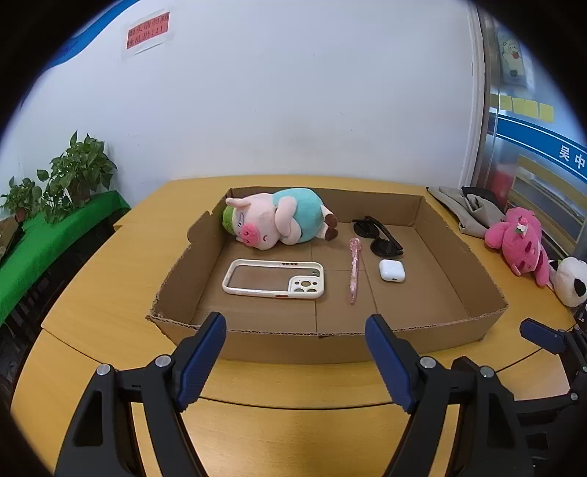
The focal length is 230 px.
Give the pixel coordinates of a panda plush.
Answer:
(571,281)

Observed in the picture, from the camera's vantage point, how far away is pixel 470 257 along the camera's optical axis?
0.29 meters

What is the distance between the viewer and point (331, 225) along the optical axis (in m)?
0.39

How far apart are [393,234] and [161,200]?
0.71 meters

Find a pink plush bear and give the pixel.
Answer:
[517, 240]

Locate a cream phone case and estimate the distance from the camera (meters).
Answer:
(273,278), 0.350 meters

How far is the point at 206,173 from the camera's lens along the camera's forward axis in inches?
32.65

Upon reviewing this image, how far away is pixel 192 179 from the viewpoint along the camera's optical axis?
826 millimetres

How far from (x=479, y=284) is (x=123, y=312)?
0.57 m

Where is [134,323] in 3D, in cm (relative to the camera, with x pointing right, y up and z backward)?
(-24.3, -10.7, -26.2)

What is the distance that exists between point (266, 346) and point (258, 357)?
3.9cm

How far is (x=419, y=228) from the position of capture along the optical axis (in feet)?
1.55

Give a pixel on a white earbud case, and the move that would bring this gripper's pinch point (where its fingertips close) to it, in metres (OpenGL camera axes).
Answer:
(392, 270), offset (0.156, 0.005, -0.210)

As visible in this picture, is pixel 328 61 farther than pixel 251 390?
Yes

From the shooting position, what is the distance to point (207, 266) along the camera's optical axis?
34.1 cm

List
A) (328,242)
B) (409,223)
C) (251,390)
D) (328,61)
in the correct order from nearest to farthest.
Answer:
(251,390) < (328,242) < (409,223) < (328,61)

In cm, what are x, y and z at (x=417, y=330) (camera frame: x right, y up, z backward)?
(11.8, -7.5, -18.6)

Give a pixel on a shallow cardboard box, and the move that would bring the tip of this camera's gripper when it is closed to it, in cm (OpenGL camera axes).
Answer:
(455, 264), offset (28.9, 1.3, -20.1)

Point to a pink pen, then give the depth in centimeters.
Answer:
(354, 270), 35.8 centimeters

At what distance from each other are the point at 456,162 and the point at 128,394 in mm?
1150

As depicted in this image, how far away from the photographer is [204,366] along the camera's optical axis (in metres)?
0.08

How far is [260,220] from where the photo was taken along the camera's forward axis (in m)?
0.36

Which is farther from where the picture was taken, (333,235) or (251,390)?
(333,235)
